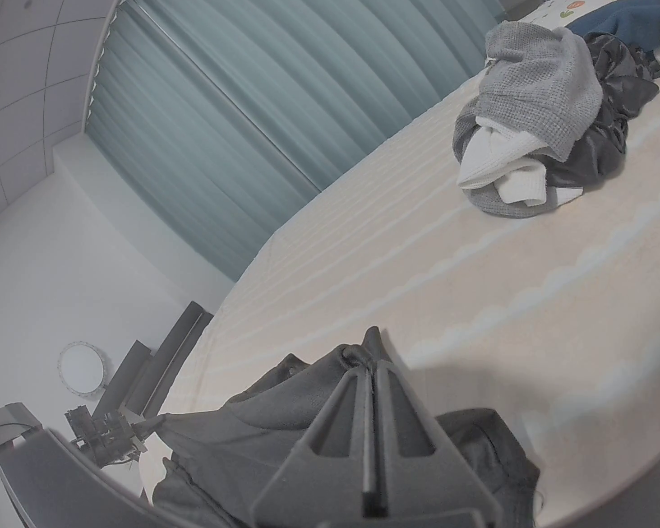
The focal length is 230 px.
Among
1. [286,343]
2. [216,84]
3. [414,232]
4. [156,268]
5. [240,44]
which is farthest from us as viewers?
[156,268]

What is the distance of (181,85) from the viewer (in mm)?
1296

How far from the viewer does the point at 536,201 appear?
0.142 meters

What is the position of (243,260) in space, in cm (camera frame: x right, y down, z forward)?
(-89.5, -3.2, 238.1)

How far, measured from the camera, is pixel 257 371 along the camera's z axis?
373 mm

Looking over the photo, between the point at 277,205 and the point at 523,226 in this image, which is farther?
the point at 277,205

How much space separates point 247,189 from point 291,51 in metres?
1.045

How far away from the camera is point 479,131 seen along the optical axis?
19.1 centimetres

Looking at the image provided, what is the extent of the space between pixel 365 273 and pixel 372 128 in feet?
4.031

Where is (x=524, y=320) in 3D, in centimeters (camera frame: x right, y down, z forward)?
(12.7, 4.1, 12.1)

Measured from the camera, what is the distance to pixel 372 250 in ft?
1.157

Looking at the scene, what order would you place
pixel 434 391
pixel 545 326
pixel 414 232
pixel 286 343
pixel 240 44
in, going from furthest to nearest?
1. pixel 240 44
2. pixel 286 343
3. pixel 414 232
4. pixel 434 391
5. pixel 545 326

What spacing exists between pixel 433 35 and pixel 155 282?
294.1cm

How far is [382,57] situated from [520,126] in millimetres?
1307

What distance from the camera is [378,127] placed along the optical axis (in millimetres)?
1214

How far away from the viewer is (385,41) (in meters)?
0.890

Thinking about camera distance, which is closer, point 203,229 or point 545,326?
point 545,326

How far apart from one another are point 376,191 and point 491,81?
408 millimetres

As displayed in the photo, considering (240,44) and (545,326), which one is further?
(240,44)

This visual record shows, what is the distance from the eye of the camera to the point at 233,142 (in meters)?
1.533

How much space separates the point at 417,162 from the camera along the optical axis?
463mm

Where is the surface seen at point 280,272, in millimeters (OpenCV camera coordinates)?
(-147, 27, 693)

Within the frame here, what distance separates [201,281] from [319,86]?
219.8 centimetres
